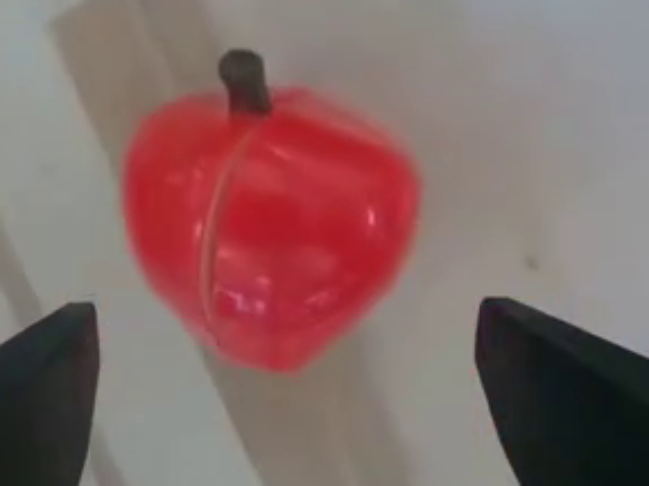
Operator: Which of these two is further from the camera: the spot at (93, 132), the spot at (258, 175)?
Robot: spot at (93, 132)
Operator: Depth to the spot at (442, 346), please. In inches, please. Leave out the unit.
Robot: 7.2
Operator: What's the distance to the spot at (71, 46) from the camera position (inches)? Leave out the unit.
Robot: 6.7
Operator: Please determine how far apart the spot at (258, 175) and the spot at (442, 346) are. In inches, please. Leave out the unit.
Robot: 3.1
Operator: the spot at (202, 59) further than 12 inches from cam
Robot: Nope.
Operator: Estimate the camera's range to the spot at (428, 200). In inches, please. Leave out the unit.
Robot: 6.9
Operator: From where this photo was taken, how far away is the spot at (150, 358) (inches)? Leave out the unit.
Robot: 7.4
